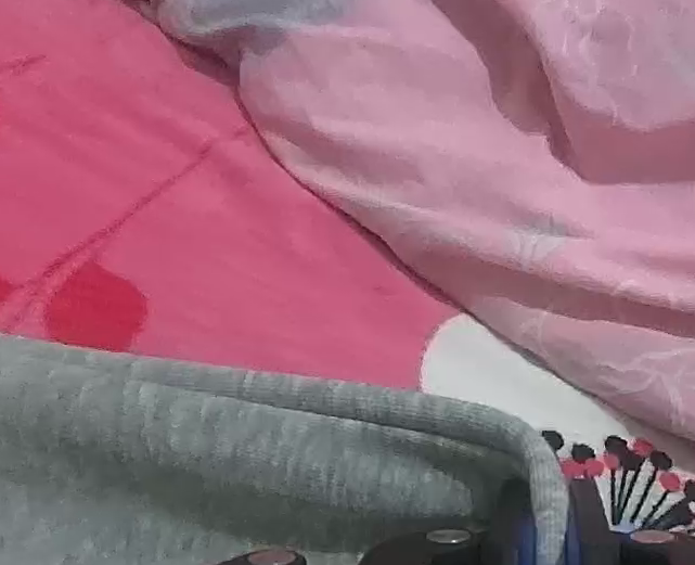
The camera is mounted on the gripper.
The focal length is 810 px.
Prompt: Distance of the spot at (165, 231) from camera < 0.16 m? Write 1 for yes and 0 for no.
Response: 0

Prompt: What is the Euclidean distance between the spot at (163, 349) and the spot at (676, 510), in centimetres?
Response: 21.5 cm.

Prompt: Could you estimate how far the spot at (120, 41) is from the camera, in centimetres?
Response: 48.8 cm.

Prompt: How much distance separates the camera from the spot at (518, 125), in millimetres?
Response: 387 mm.

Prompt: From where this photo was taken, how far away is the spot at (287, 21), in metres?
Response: 0.425 m.

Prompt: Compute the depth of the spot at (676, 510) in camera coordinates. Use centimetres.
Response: 29.4 cm.

